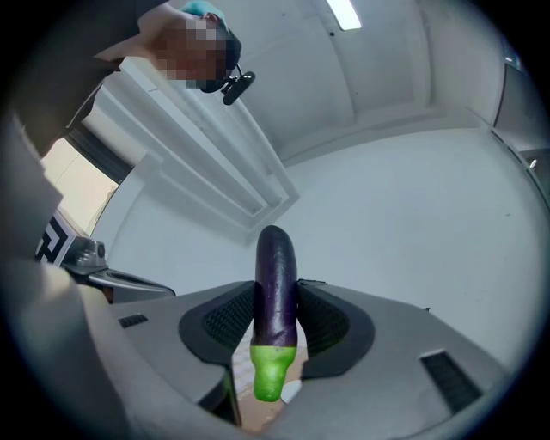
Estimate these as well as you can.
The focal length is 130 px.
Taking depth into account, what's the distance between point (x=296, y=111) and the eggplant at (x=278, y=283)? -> Best guess: 89.7 inches.
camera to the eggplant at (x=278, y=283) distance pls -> That's 3.9 inches.
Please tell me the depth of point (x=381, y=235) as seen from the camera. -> 27.0 inches.
